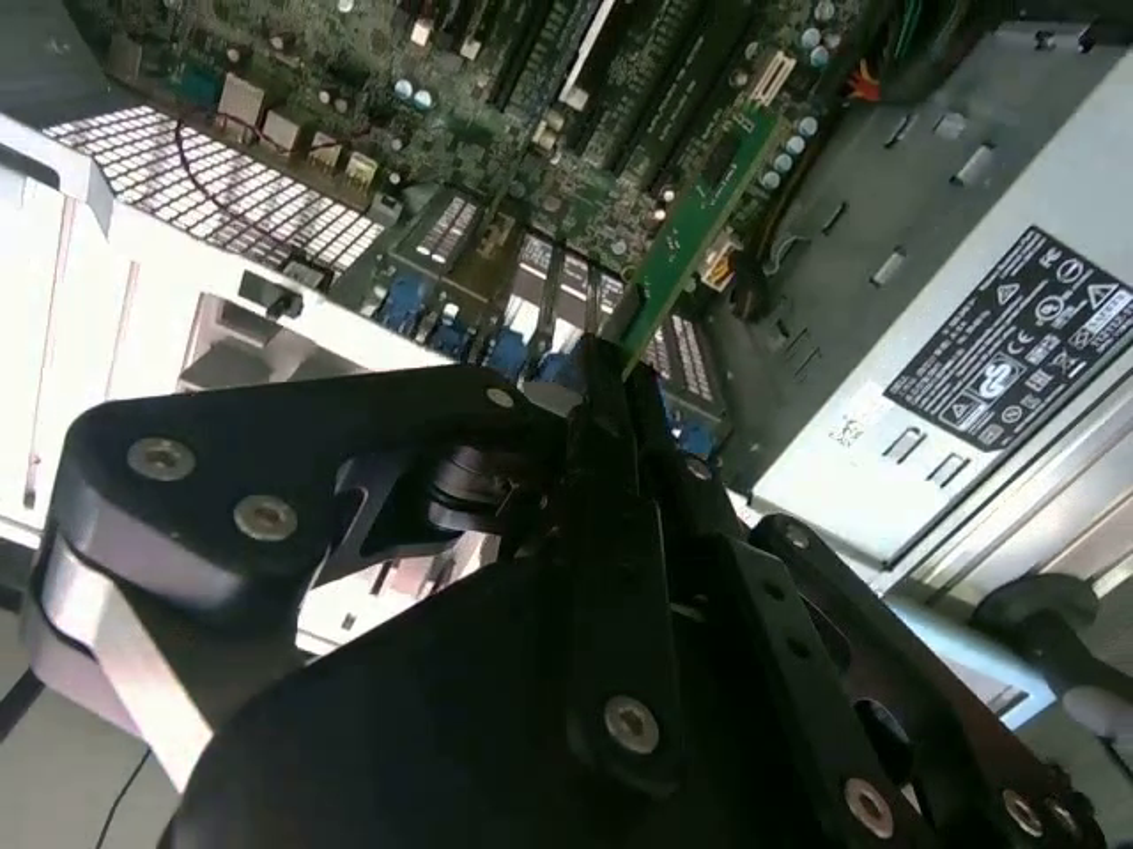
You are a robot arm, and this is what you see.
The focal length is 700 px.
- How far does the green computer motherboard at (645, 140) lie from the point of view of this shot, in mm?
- 327 mm
